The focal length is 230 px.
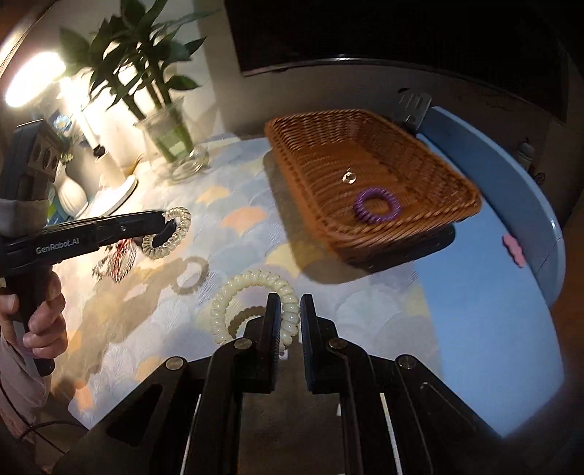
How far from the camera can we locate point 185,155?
0.395 meters

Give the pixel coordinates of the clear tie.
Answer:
(172, 238)

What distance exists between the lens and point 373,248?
0.553 ft

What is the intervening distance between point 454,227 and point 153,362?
371 millimetres

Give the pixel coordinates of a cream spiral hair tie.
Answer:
[237,292]

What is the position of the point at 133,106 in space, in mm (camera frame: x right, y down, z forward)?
(-280, -241, 268)

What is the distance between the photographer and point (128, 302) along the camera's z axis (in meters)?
0.224

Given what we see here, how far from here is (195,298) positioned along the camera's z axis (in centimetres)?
21.5

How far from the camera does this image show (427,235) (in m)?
0.195

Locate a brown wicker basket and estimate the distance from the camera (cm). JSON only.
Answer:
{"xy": [456, 205], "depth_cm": 16.0}

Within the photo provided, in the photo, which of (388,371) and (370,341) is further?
(370,341)

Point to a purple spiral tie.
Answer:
(376, 205)

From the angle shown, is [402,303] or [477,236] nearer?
[402,303]

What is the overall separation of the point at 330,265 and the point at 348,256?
0.026m

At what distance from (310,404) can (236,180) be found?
330 mm

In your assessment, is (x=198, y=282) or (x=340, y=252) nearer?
(x=340, y=252)

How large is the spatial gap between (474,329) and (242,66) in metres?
0.470

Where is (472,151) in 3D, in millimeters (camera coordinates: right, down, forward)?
(297, -149, 253)

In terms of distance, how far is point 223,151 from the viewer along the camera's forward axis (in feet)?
1.432

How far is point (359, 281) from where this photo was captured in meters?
0.200

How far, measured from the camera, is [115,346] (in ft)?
0.601
